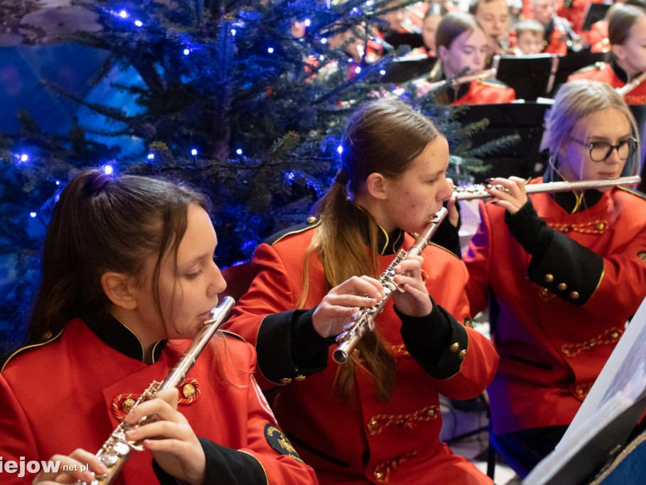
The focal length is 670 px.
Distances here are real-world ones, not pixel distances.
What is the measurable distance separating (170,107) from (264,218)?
469mm

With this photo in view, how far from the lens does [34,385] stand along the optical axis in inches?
46.7

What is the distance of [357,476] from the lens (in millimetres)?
1647

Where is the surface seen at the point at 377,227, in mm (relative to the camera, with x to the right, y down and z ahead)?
(140, -38, 1739)

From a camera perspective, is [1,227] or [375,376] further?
[1,227]

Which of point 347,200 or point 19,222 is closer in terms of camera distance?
point 347,200

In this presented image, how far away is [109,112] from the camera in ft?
6.80

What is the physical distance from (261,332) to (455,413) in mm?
1613

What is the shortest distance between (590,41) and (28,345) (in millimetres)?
7457

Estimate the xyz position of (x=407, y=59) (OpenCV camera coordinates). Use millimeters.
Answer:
(575, -1243, 4542)

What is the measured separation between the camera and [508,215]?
195cm

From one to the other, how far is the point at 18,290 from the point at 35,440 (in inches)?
44.0

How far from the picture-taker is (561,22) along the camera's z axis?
7.75 meters

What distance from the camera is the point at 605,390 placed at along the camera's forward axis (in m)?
1.16

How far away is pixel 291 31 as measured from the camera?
233 cm

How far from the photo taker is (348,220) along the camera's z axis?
174cm

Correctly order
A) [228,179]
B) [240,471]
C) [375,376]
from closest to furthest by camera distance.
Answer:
1. [240,471]
2. [375,376]
3. [228,179]

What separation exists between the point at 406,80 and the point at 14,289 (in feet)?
9.84

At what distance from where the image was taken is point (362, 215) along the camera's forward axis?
1742 millimetres

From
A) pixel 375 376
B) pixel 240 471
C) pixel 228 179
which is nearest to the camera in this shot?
pixel 240 471

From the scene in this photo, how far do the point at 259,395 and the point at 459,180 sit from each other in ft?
4.81

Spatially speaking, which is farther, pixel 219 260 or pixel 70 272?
pixel 219 260

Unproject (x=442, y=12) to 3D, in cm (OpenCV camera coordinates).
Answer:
(126, -243, 706)
